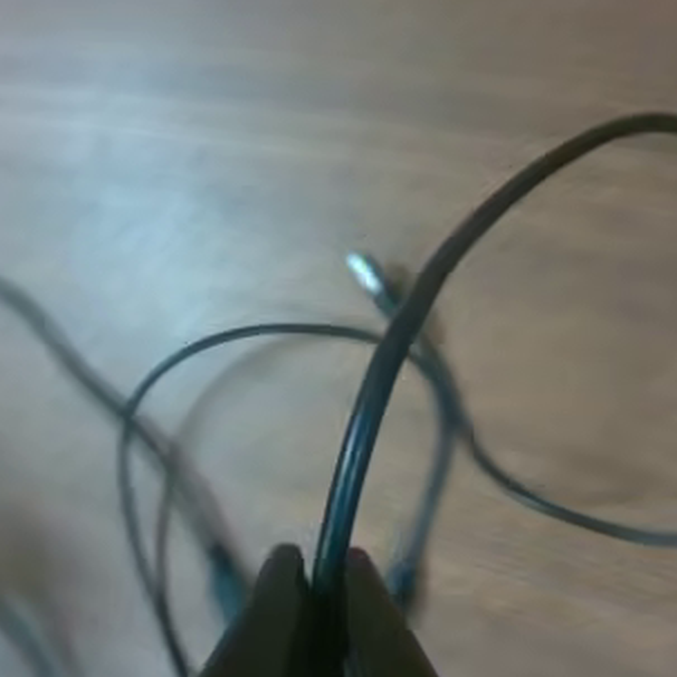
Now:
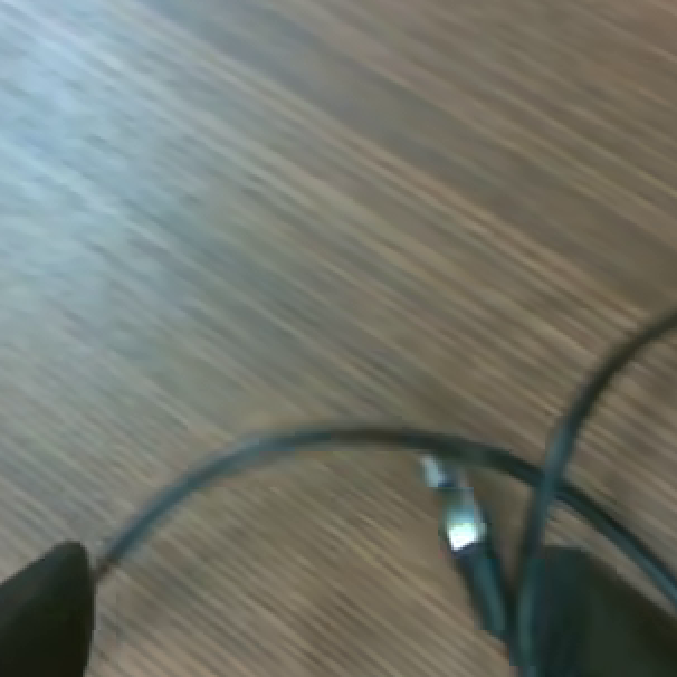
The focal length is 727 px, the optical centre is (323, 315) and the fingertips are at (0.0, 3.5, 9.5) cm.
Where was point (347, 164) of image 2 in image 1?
[324, 128]
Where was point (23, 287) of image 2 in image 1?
[153, 258]
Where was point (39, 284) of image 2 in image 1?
[160, 253]
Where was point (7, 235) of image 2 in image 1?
[136, 237]
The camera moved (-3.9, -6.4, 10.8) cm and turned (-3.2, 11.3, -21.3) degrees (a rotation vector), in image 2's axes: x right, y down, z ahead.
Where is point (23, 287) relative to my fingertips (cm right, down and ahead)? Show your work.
In image 1: (153, 258)
Lens distortion: small
With the camera's turn undone = (153, 258) rotated by (3.2, -11.3, 21.3) degrees = (37, 123)
Parallax in y = 123 − 287 = -164 px
Pixels from centre = 123 − 315 = -192 px
Depth = (focal length × move down − pixels from centre × move ahead) ÷ parallax = (727 × (-6.4) − (-192) × 10.8) ÷ (-164) = (-4652.8 − (-2073.6)) ÷ (-164) = -2579.2 ÷ (-164) = 15.7 cm
Right of the camera = (x − centre x) × depth ÷ focal length = (23 − 323) × 15.7 ÷ 727 = -6.5 cm
Down from the camera = (y − centre y) × depth ÷ focal length = (287 − 315) × 15.7 ÷ 727 = -0.6 cm
From the fingertips = (right, down, depth) − fingertips = (-6.5, -0.6, 15.7) − (0.0, 3.5, 9.5) = (-6.5, -4.1, 6.2) cm
Between the fingers? no
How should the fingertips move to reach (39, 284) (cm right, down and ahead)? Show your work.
In image 1: (160, 253)
Lens distortion: small
With the camera's turn undone = (160, 253) rotated by (3.2, -11.3, 21.3) degrees = (47, 121)
Parallax in y = 121 − 284 = -163 px
Pixels from centre = 121 − 315 = -194 px
Depth = (focal length × move down − pixels from centre × move ahead) ÷ parallax = (727 × (-6.4) − (-194) × 10.8) ÷ (-163) = (-4652.8 − (-2095.2)) ÷ (-163) = -2557.6 ÷ (-163) = 15.7 cm
Right of the camera = (x − centre x) × depth ÷ focal length = (39 − 323) × 15.7 ÷ 727 = -6.1 cm
Down from the camera = (y − centre y) × depth ÷ focal length = (284 − 315) × 15.7 ÷ 727 = -0.7 cm
From the fingertips = (right, down, depth) − fingertips = (-6.1, -0.7, 15.7) − (0.0, 3.5, 9.5) = (-6.1, -4.2, 6.2) cm
Between the fingers? no
